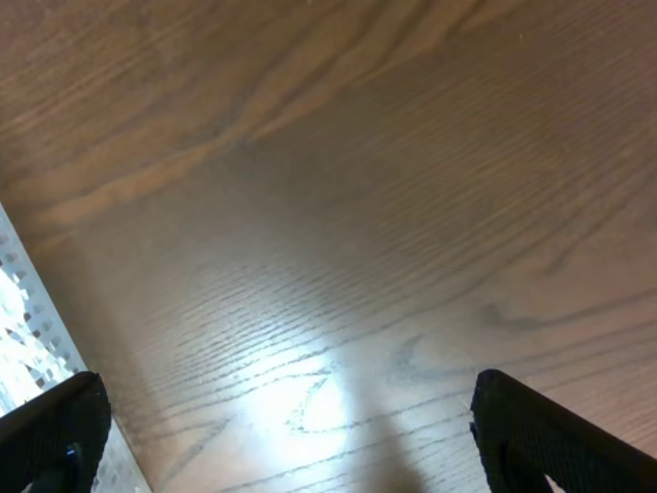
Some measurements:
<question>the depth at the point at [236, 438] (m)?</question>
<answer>The camera is 0.349 m from the point at [236, 438].</answer>
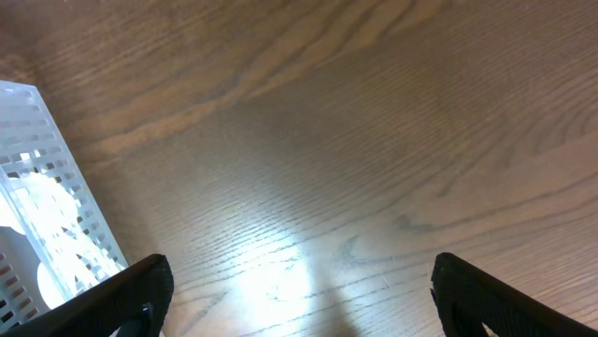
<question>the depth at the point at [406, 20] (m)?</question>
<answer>The camera is 0.291 m from the point at [406, 20].</answer>
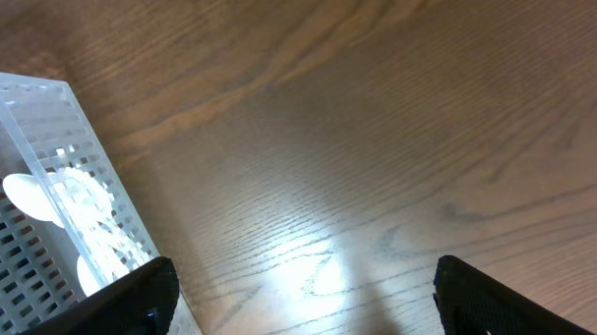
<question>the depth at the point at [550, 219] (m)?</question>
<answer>The camera is 0.321 m from the point at [550, 219].</answer>
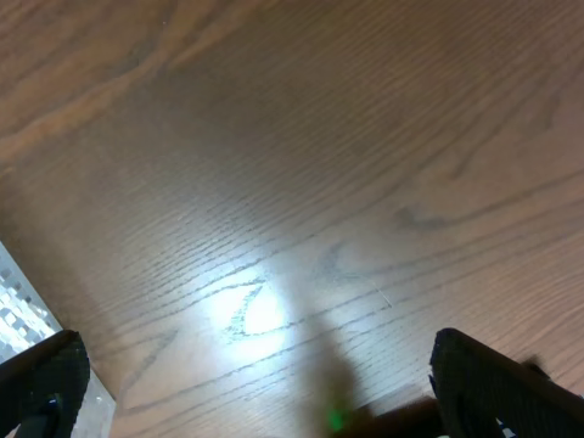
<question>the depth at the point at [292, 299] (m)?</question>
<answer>The camera is 0.341 m from the point at [292, 299].</answer>
